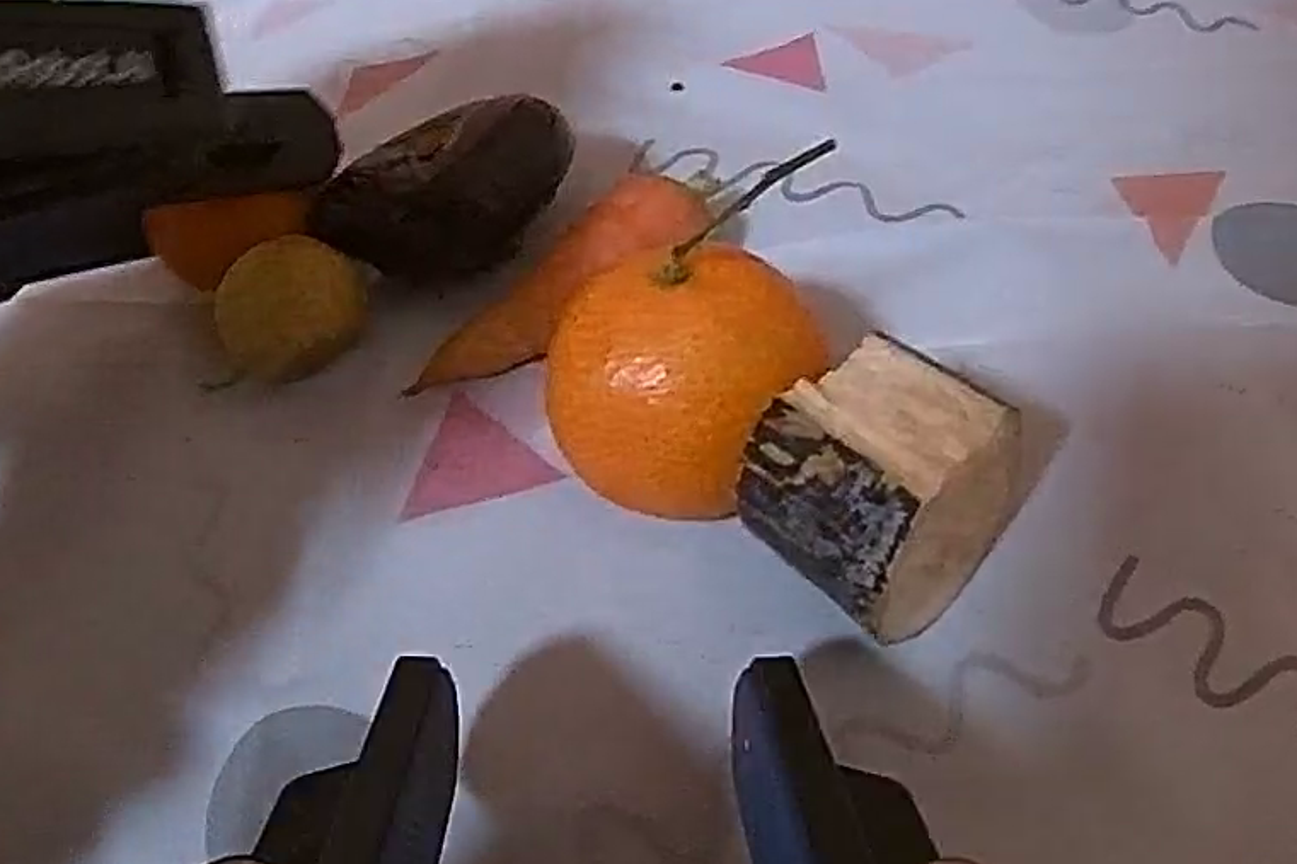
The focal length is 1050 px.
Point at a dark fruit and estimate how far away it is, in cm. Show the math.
Position in the image: (440, 196)
Endpoints: (346, 253), (572, 132)
Apparent size = √((572 - 346)² + (253 - 132)²) = 256 px
Physical size ≈ 4.5 cm
Distance = focal length · physical size / apparent size = 1050 · 4.5 / 256 = 18.5 cm
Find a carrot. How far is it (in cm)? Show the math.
Position in the image: (648, 212)
Endpoints: (417, 391), (687, 186)
Apparent size = √((687 - 417)² + (391 - 186)²) = 339 px
Physical size ≈ 5.7 cm
Distance = focal length · physical size / apparent size = 1050 · 5.7 / 339 = 17.7 cm
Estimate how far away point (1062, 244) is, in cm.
17.0
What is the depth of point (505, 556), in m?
0.149
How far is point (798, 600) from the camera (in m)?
0.135
